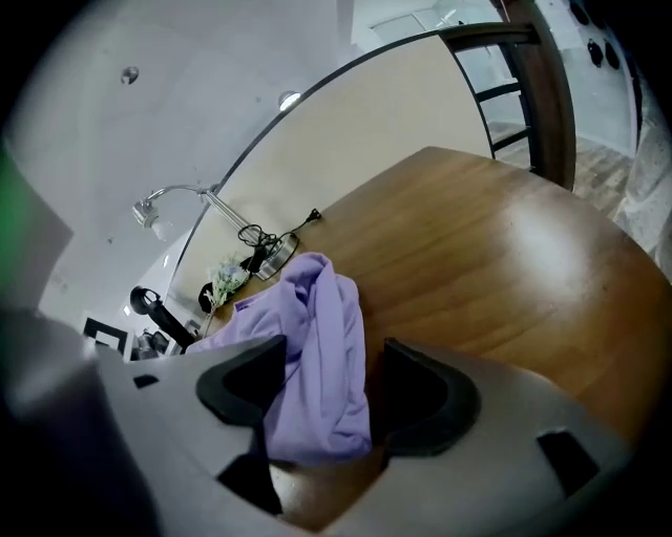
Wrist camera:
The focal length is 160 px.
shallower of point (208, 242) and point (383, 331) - Point (383, 331)
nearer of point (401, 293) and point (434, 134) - Point (401, 293)
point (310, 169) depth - 36.7 cm
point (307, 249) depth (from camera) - 32.1 cm
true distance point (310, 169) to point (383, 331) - 39.7 cm
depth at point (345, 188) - 39.4 cm
